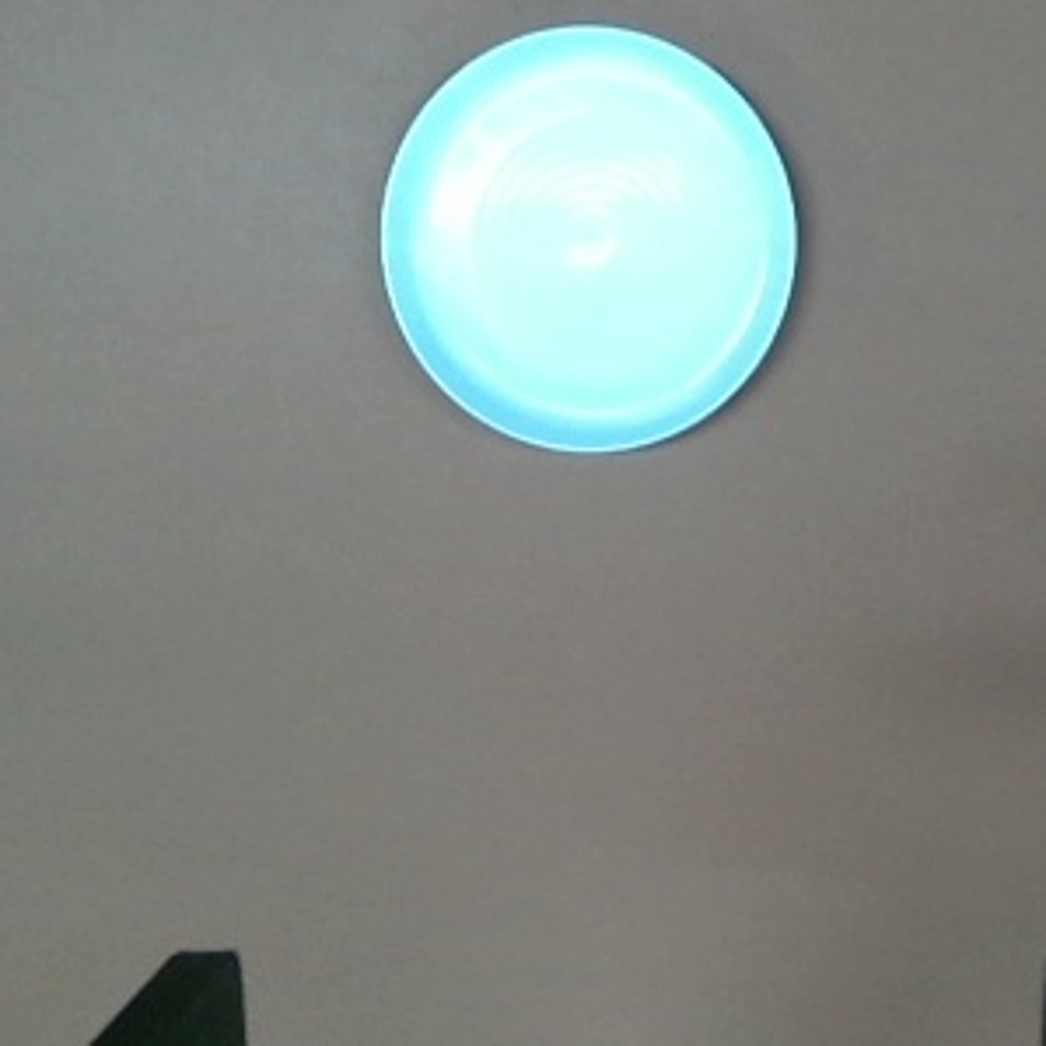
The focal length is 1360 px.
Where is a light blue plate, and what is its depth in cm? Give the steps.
Pixel: (589, 208)
Opposite edges: (589, 29), (589, 449)
Size in pixels = 449 − 29 = 420 px
Actual size ≈ 18.4 cm
Distance from the camera = focal length × actual size / size in pixels = 1360 × 18.4 / 420 = 59.6 cm
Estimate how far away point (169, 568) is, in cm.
65.9
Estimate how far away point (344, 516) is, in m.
0.648
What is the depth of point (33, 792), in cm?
68.4
